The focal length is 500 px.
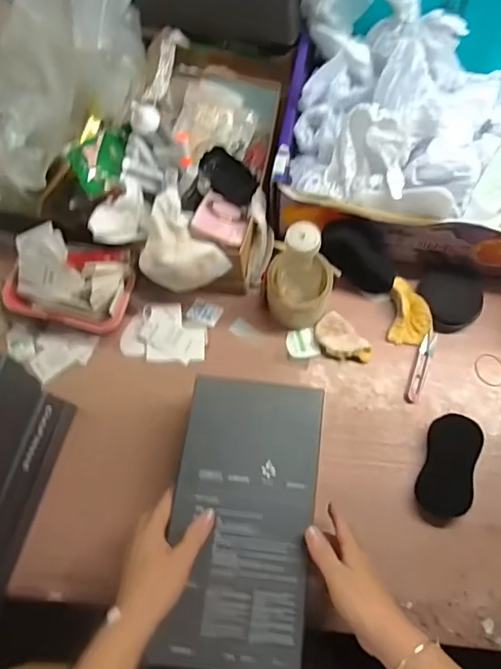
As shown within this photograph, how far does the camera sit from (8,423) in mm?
551

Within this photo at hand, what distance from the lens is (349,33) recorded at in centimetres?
66.3

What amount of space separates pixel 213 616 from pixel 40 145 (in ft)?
1.898

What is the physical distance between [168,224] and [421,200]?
0.310 meters

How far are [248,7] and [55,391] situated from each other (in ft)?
2.442

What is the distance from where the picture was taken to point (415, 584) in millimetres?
587

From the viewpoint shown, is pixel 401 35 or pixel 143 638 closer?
pixel 143 638

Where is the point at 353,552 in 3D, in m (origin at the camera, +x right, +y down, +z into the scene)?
(0.106, 0.222, 0.504)

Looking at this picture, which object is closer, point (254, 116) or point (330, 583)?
point (330, 583)

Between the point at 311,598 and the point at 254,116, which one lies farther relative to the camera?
the point at 254,116

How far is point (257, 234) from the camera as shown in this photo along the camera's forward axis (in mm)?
663

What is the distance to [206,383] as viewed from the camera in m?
0.575

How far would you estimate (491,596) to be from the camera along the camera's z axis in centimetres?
58.2

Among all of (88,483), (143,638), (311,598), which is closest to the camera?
(143,638)

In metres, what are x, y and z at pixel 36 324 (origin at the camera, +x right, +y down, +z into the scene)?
(-0.297, -0.014, 0.720)

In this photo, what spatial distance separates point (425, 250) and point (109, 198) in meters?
0.426

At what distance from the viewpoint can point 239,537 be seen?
0.535m

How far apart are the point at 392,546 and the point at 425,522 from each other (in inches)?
2.07

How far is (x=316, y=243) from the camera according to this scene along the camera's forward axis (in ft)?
1.814

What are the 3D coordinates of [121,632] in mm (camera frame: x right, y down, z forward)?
(-108, 253, 439)

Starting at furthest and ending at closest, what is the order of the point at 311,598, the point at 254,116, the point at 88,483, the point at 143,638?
the point at 254,116
the point at 88,483
the point at 311,598
the point at 143,638

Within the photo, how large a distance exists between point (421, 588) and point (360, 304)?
0.374 m

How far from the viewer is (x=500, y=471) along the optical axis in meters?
0.626
